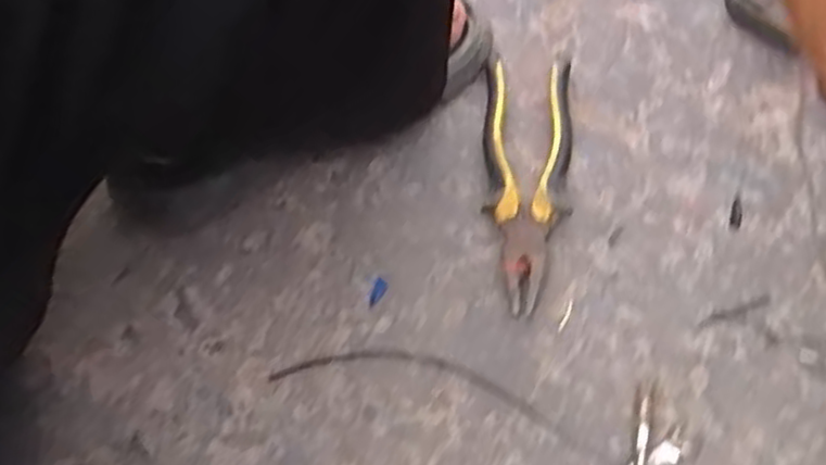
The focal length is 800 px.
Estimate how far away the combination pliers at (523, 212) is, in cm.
55.2
